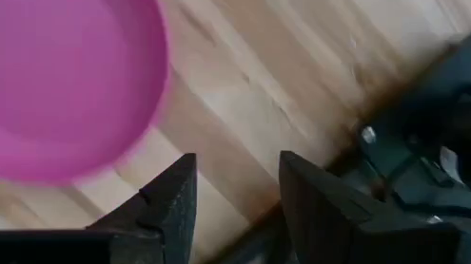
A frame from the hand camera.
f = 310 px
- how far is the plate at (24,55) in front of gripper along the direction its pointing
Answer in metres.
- The plate at (24,55) is 0.138 m ahead.
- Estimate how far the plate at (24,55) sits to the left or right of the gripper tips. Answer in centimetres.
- 15.2 cm left or so.
